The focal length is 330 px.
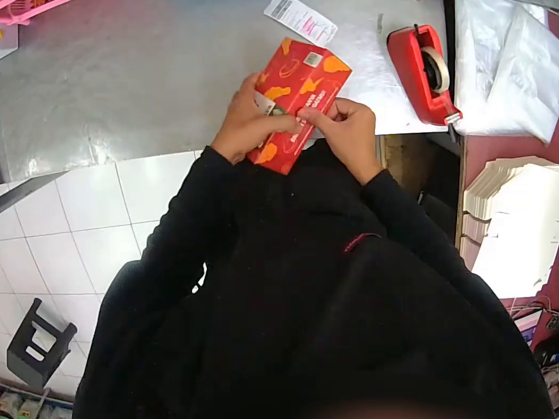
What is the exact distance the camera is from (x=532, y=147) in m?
0.613

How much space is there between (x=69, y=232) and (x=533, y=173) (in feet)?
6.713

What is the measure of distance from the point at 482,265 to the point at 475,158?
0.247 metres

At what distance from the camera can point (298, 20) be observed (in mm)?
543

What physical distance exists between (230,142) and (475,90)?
51.3cm

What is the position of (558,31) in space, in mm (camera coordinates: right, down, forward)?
(700, -453, 509)

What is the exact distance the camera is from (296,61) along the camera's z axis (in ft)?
1.333

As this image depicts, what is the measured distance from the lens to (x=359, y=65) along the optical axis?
0.596 metres

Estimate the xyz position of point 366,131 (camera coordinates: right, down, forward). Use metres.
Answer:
(0.116, -0.105, 0.420)

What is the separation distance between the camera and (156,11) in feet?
1.713

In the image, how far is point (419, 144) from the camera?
1.226 meters

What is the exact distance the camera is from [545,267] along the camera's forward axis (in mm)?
670

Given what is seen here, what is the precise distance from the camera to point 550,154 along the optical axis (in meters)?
0.616

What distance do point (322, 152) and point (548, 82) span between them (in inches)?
23.43

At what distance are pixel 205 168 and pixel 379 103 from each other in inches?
15.61

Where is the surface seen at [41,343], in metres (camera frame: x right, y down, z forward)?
(-1.866, 1.043, 1.889)

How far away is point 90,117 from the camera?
2.020 ft
